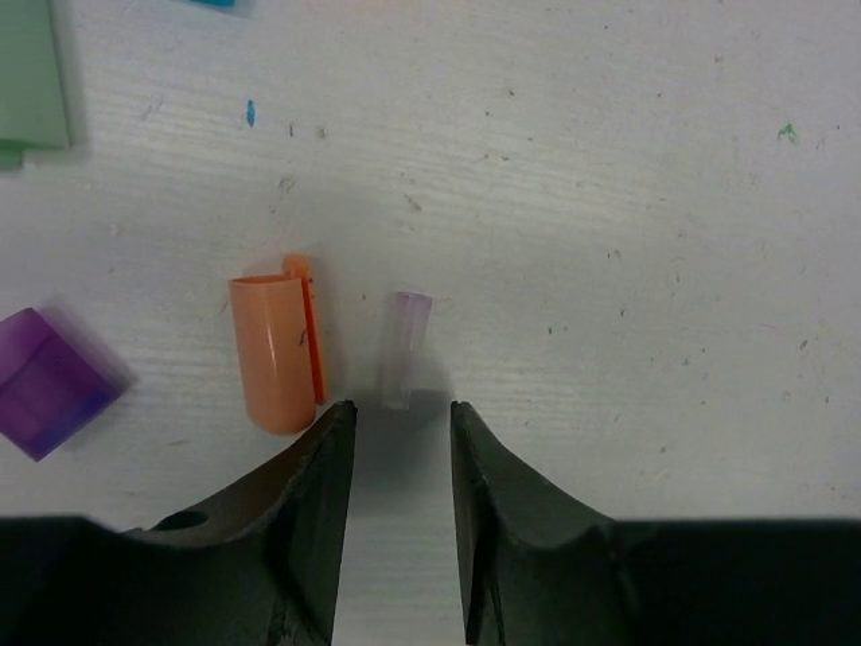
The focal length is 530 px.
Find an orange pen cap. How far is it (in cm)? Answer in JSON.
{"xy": [277, 351], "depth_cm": 12.6}
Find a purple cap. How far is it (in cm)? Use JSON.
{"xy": [47, 381], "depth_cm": 12.5}
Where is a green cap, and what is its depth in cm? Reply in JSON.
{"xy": [28, 74], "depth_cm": 11.4}
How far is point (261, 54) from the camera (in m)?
0.132
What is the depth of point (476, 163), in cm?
14.6
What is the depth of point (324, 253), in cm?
14.3
